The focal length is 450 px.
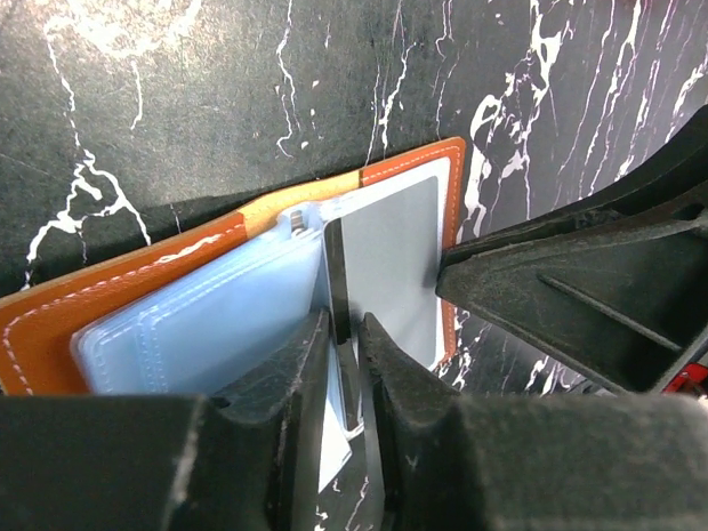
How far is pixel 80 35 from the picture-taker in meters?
0.084

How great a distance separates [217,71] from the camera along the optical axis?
0.341ft

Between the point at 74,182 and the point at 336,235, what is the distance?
0.070m

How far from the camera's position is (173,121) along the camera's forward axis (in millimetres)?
100

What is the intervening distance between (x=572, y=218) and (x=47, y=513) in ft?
0.584

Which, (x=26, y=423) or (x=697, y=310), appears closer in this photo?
(x=26, y=423)

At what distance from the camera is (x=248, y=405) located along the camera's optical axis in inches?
2.88

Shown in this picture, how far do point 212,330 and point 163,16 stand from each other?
71 millimetres

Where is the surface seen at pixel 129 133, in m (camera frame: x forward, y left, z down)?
(0.095, 0.048, -0.029)

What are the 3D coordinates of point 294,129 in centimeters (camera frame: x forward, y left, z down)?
(12.3, 1.7, -3.7)

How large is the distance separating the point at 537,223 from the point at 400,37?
0.086 metres

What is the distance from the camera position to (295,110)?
121 mm

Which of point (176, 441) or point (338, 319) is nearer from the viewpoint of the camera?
point (176, 441)

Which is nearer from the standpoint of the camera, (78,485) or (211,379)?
(78,485)

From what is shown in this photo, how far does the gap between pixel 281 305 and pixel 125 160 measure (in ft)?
0.180

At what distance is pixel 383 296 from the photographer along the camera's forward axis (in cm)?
16.2

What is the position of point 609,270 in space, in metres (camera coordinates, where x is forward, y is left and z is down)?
(0.151, -0.086, 0.002)

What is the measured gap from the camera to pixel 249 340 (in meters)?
0.122

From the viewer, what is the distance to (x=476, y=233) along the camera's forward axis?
0.684 ft

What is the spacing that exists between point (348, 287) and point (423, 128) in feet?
0.207

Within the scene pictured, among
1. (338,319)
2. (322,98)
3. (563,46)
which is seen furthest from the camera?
(563,46)

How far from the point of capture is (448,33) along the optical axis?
153mm

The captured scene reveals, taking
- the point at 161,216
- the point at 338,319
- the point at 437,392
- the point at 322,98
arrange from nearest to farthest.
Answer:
the point at 437,392 → the point at 161,216 → the point at 322,98 → the point at 338,319
